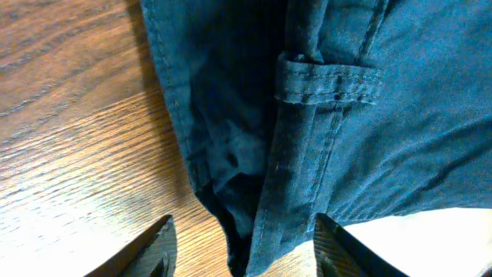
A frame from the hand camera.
the navy garment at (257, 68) range from camera: 3.7 inches
vertical error from the gripper's centerline to the navy garment, wrist view: up by 2.1 inches
TCP lateral offset to the navy garment: right by 0.2 inches
